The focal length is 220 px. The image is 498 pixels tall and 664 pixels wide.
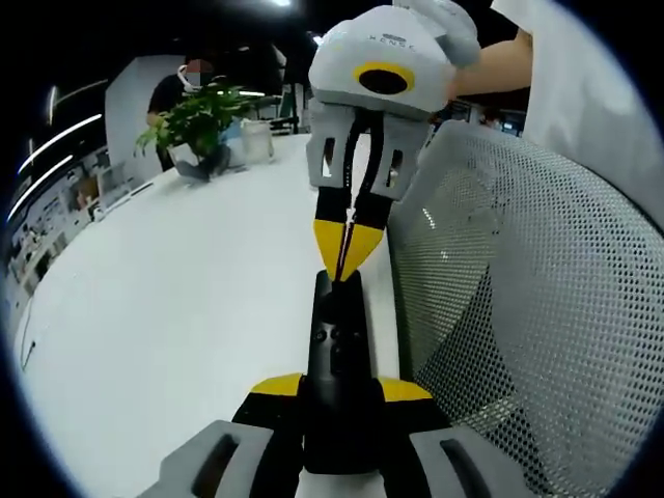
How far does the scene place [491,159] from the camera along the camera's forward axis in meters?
0.154

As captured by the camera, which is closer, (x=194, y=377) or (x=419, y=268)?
(x=194, y=377)

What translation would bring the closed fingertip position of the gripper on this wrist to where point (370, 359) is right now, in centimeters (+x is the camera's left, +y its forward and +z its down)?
(-2.1, 1.5, 1.0)

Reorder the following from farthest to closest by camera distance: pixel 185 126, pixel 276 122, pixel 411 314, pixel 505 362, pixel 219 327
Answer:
pixel 276 122 → pixel 185 126 → pixel 411 314 → pixel 219 327 → pixel 505 362

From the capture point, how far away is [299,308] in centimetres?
17.3

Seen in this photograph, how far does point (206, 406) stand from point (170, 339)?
0.241 ft

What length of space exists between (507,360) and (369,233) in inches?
5.34

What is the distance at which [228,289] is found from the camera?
186mm

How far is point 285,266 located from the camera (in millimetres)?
213

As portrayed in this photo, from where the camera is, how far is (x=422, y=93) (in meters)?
0.089

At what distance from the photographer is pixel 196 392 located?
10.9 centimetres

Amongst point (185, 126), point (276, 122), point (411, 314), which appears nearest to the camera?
point (411, 314)

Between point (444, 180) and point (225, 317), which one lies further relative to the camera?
point (444, 180)

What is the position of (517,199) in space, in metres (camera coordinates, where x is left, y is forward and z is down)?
(-0.139, 0.129, -0.056)

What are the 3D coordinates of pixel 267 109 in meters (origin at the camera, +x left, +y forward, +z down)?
(2.199, 4.765, -4.587)

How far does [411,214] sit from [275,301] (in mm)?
191

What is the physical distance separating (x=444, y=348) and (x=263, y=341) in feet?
0.482

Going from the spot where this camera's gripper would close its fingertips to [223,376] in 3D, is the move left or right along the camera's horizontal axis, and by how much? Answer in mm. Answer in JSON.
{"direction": "left", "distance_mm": 81}

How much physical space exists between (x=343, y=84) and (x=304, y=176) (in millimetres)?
378

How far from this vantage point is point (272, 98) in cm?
466.0

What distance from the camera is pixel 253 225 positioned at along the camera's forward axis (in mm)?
276

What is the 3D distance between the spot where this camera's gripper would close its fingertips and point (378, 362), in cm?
3.1

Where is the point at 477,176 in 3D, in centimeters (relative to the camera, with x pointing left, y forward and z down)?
(-12.9, 17.0, -9.0)

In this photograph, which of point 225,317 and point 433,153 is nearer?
point 225,317

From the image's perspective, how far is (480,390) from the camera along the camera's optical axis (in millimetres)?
120

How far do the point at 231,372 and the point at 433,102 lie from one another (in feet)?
0.702

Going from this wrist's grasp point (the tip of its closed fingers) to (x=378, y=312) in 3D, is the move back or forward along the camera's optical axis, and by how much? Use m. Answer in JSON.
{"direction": "forward", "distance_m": 0.046}
